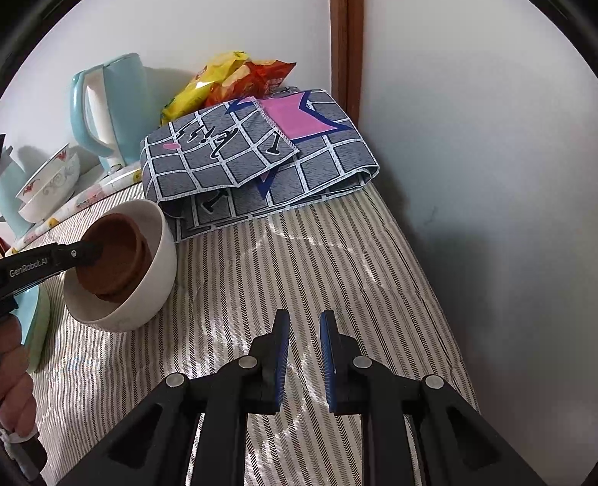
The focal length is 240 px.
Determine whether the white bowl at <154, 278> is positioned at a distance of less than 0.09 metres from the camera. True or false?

false

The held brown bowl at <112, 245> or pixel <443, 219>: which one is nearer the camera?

held brown bowl at <112, 245>

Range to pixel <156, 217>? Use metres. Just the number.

0.178

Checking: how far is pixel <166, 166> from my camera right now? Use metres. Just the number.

0.218

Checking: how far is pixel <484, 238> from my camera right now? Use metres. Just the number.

0.225

